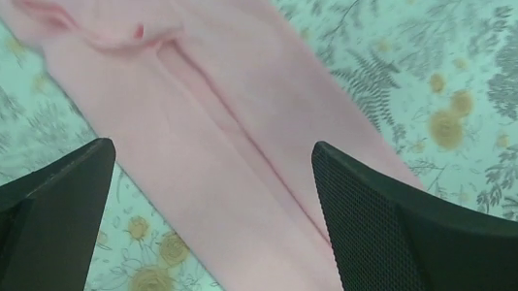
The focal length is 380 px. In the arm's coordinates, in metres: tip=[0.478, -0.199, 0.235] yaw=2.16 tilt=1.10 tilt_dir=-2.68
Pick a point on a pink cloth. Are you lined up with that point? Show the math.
Pink cloth: pixel (175, 57)
Where the gripper would land if lowered straight down: (159, 169)
Gap right in the picture ≈ 0.012 m
Gap up in the picture ≈ 0.111 m
Picture right, in the arm's axes = (cos(yaw), sin(yaw)) = (cos(2.16), sin(2.16)) = (-0.556, 0.831)
Picture up, in the arm's axes = (-sin(yaw), cos(yaw)) = (-0.831, -0.556)
Move = gap right × picture right + gap up × picture up = 0.012 × (-0.556, 0.831) + 0.111 × (-0.831, -0.556) = (-0.099, -0.052) m
Target = tip + move = (0.478, -0.199) + (-0.099, -0.052) = (0.379, -0.251) m
Distance to move = √((-0.099)² + (-0.052)²) = 0.112 m
Lined up (within 0.02 m)? 0.112 ≥ 0.02, so no
